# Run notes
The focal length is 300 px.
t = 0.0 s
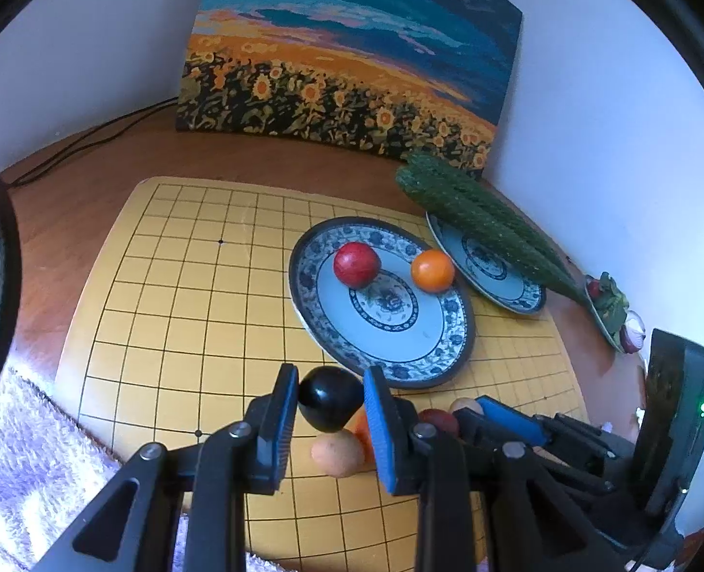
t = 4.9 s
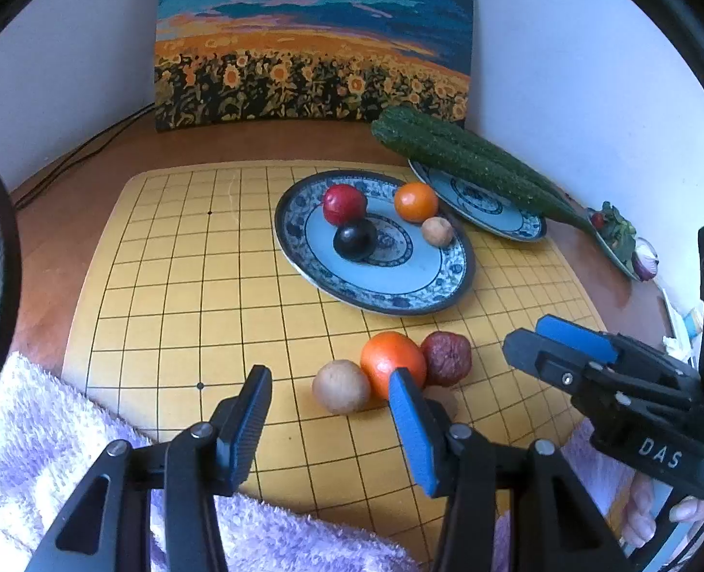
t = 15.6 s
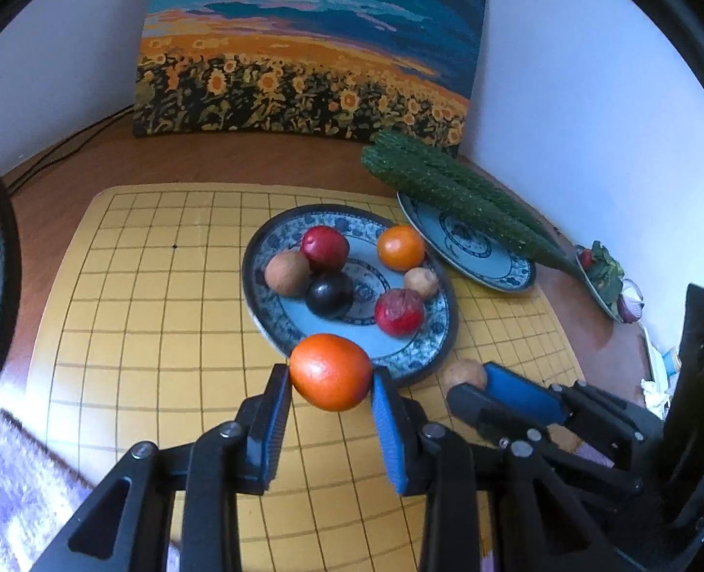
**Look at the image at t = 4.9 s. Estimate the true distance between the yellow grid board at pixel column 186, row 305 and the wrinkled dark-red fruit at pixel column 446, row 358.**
Just about 148 mm.

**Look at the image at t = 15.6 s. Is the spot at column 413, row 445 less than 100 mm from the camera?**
Yes

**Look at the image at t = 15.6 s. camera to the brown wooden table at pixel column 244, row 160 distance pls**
276 mm, roughly.

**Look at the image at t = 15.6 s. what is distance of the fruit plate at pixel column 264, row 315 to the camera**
The camera is 157 mm from the fruit plate at pixel column 264, row 315.

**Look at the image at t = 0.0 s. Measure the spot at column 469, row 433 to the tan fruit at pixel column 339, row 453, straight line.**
I get 81 mm.

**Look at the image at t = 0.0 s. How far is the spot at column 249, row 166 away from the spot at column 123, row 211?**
Roughly 141 mm.

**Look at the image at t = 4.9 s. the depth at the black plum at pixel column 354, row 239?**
The black plum at pixel column 354, row 239 sits about 183 mm away.

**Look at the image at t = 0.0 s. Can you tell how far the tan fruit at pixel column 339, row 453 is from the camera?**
The depth is 121 mm.

